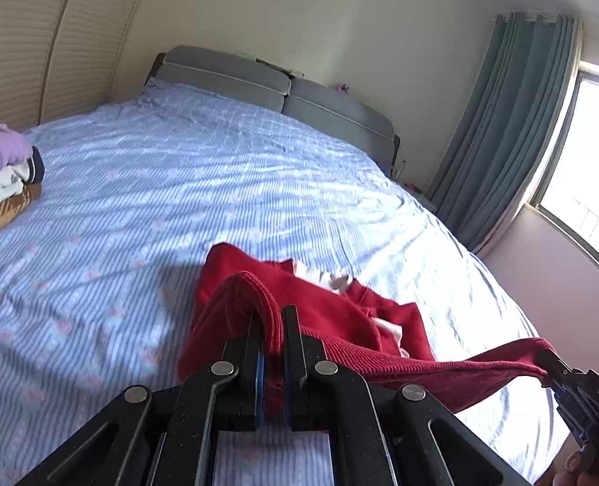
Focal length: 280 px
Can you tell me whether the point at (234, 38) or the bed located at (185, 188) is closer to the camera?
the bed located at (185, 188)
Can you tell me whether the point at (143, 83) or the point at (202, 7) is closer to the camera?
the point at (202, 7)
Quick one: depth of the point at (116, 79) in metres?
around 1.62m
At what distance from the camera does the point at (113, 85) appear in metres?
around 1.64m
